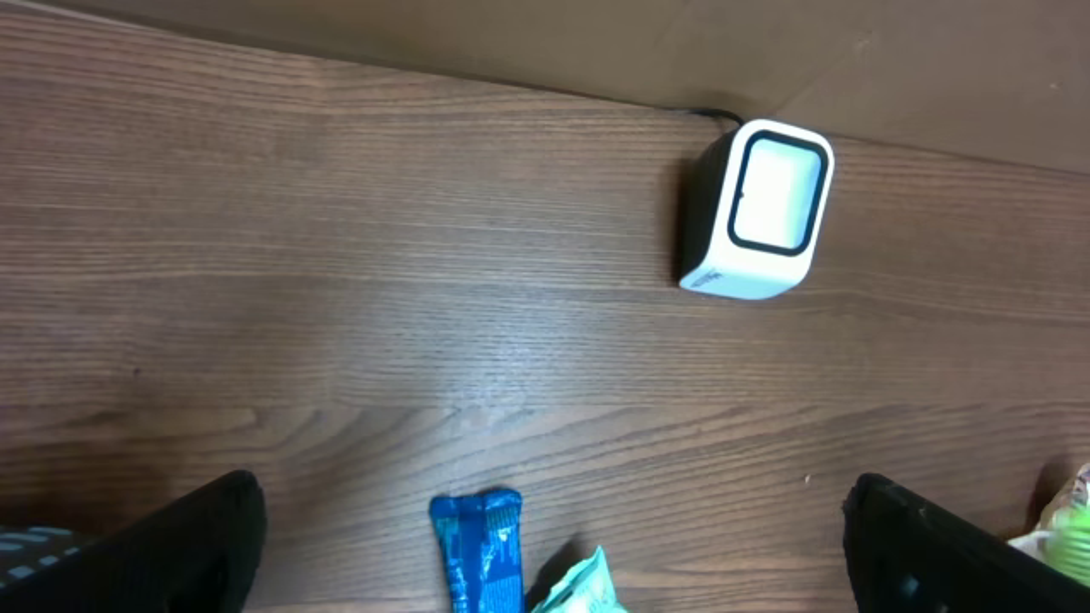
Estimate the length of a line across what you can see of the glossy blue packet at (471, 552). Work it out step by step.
True size ≈ 5.0 cm
Edges: (443, 553), (518, 551)
Size in pixels = sqrt((518 - 443)^2 + (553 - 551)^2) = 75 px
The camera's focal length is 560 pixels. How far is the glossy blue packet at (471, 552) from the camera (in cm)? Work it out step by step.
Depth = focal length * true size / size in pixels = 560 * 5.0 / 75 = 37.3 cm
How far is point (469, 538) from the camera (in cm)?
36.2
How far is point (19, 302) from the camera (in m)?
0.34
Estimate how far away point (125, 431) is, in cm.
33.9
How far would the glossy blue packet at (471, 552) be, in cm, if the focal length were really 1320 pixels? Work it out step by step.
Depth = focal length * true size / size in pixels = 1320 * 5.0 / 75 = 88.0 cm
